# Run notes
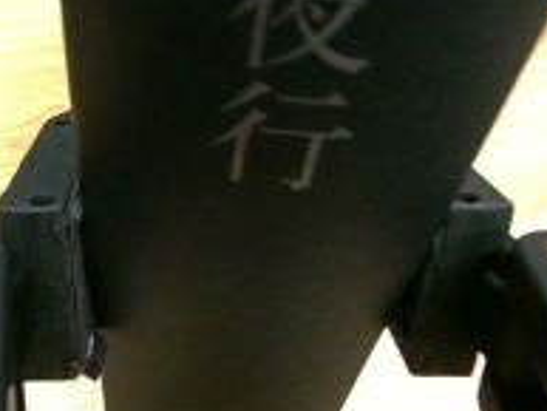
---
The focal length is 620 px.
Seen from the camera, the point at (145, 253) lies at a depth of 6.6 centimeters.
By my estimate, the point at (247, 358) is 7.6 centimeters from the camera.
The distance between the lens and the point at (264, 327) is 7.2 centimeters.
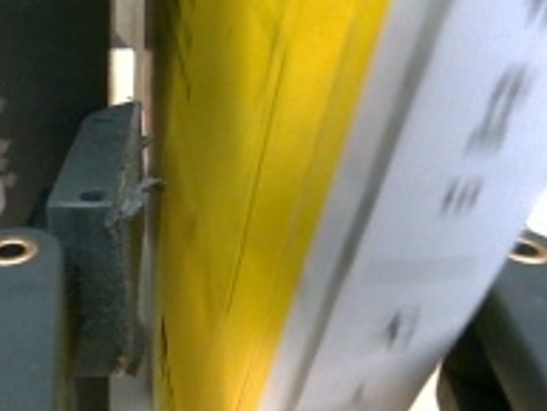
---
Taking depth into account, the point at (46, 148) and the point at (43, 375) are 4.2 centimeters apart.
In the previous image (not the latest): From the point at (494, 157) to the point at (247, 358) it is 17.1 centimeters.
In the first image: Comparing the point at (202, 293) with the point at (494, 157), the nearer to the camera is the point at (202, 293).
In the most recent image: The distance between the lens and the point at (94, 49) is 8.7 centimeters.
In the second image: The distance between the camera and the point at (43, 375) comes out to 5.4 centimeters.
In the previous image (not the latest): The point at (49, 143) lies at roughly 8.9 centimeters from the camera.
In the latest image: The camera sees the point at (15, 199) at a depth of 8.9 centimeters.
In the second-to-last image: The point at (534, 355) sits 7.1 centimeters from the camera.
